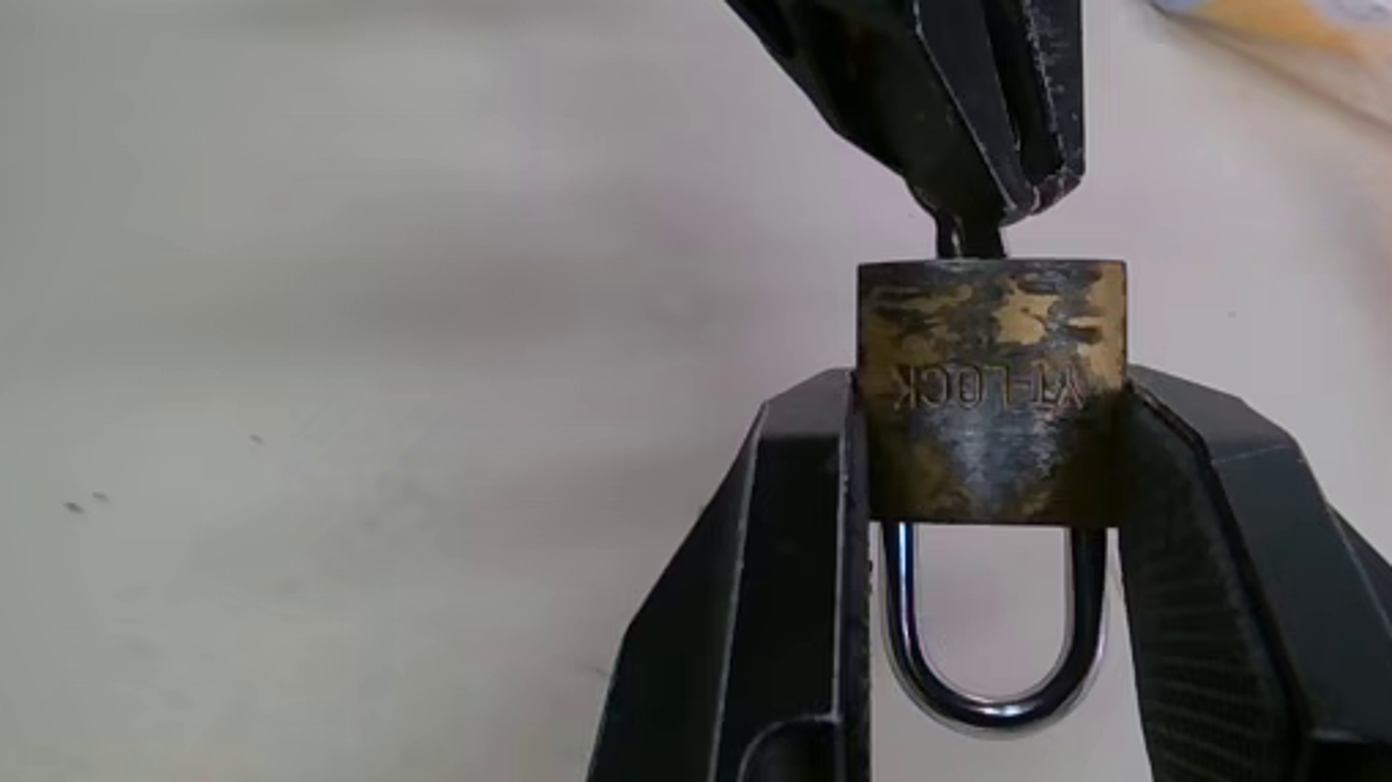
- the brass padlock real width: 0.9 inches
- lens-to-key distance: 4.3 inches
- the brass padlock camera range: 3.8 inches
- camera-to-silvery shackle distance: 4.1 inches
